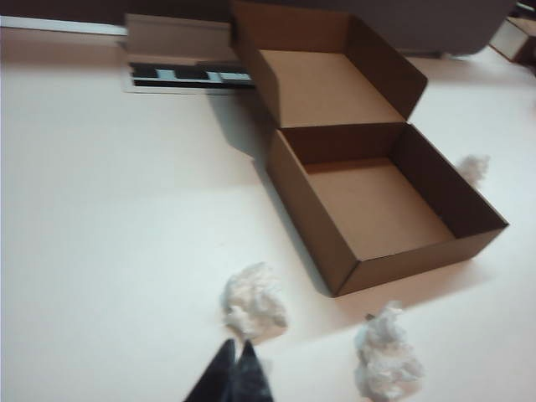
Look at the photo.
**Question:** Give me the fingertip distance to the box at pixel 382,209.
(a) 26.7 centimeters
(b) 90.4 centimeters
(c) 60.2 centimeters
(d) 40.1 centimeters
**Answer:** d

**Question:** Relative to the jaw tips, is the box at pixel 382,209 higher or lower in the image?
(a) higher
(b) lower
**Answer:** a

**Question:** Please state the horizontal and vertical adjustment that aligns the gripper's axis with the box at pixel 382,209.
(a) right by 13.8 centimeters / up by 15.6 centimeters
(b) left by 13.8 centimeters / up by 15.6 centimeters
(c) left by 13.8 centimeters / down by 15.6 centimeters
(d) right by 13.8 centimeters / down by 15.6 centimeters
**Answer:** d

